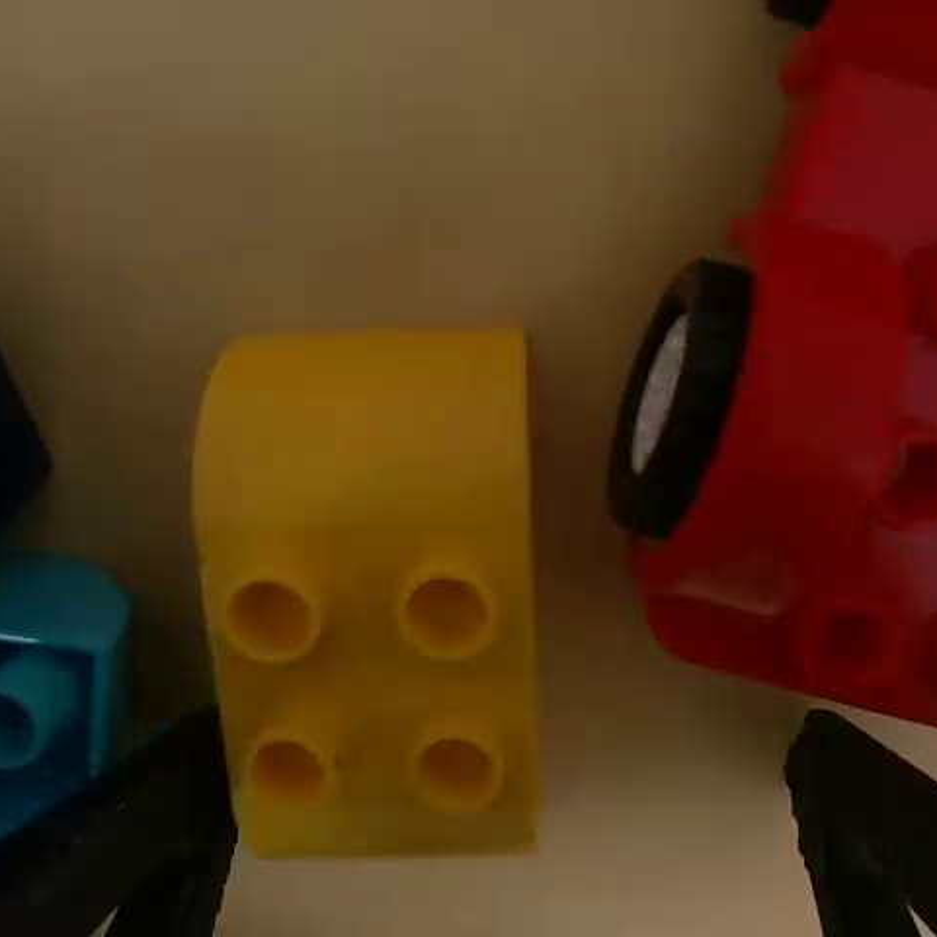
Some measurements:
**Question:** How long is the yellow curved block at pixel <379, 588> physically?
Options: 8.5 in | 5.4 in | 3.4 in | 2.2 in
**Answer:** 2.2 in

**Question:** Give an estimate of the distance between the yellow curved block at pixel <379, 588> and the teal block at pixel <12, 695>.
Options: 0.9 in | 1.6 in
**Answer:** 1.6 in

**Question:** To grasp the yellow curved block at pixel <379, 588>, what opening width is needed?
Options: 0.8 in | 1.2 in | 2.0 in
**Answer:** 1.2 in

